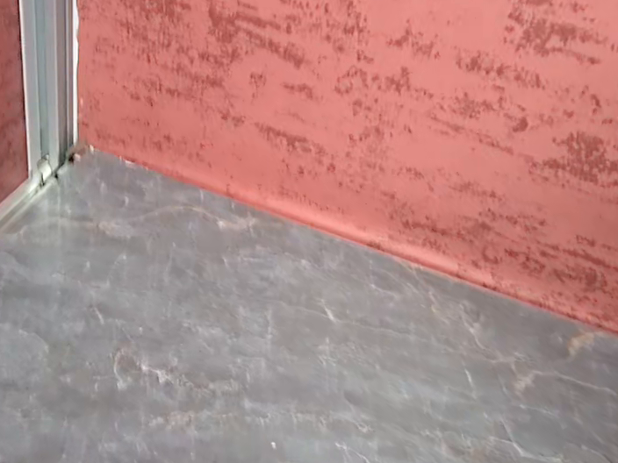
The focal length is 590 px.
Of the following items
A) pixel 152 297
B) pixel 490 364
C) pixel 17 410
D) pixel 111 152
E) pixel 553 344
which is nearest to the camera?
pixel 17 410

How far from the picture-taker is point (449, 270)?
54.4 cm

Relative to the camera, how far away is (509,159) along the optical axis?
48.9cm

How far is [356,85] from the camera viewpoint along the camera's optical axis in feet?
1.592

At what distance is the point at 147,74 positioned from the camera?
513 mm

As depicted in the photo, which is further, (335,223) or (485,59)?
(335,223)

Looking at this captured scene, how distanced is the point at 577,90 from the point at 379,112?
12.8 cm

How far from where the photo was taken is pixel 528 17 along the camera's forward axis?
1.453ft

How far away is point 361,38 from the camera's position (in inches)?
18.43

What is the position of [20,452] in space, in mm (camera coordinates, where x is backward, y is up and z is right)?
(-277, -108, -151)

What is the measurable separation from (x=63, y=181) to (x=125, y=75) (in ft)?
0.342

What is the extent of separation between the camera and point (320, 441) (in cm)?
34.3

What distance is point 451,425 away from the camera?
382mm

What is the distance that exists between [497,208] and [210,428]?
0.294 meters

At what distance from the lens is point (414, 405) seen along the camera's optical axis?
38.7 centimetres

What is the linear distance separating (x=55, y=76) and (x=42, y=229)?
142mm

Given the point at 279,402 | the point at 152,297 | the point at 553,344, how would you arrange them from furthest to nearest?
1. the point at 553,344
2. the point at 152,297
3. the point at 279,402

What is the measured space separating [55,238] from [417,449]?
0.929 feet

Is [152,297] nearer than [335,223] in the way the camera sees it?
Yes

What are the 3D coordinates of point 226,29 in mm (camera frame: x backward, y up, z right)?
(-484, 141, -69)

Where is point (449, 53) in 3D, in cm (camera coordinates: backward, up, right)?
(-46.2, 10.9, 9.0)

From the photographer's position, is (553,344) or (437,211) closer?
(553,344)

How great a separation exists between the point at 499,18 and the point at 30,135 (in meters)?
0.378
